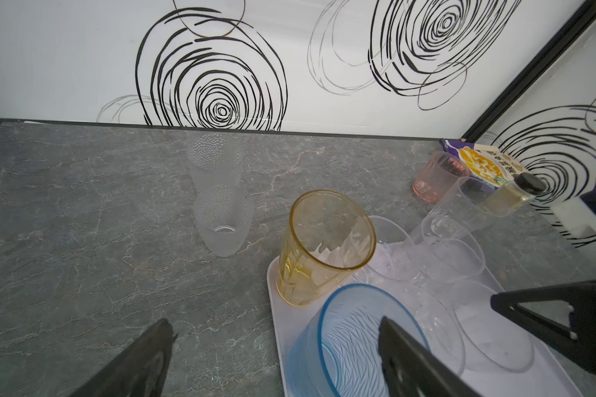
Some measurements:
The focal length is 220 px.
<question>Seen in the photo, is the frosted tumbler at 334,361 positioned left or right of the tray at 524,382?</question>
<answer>left</answer>
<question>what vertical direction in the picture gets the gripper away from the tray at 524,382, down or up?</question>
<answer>up</answer>
